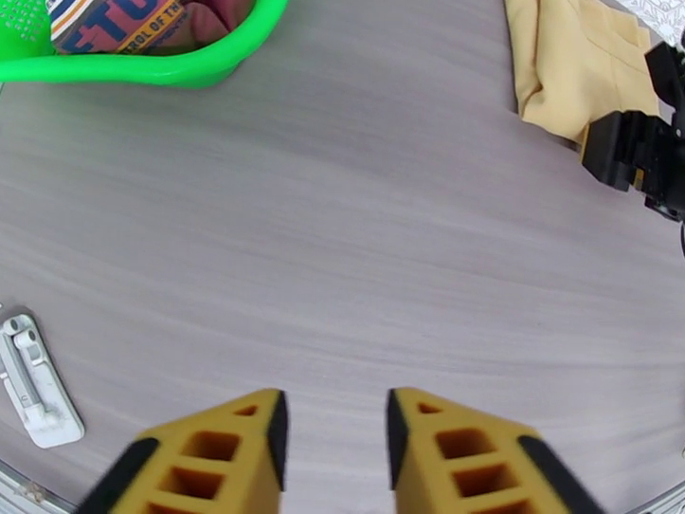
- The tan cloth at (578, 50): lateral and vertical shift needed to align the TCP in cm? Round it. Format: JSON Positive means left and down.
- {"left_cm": -26, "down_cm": -9}
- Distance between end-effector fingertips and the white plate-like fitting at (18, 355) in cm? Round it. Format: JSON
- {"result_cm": 28}
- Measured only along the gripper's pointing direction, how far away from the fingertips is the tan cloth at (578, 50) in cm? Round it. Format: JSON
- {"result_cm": 30}
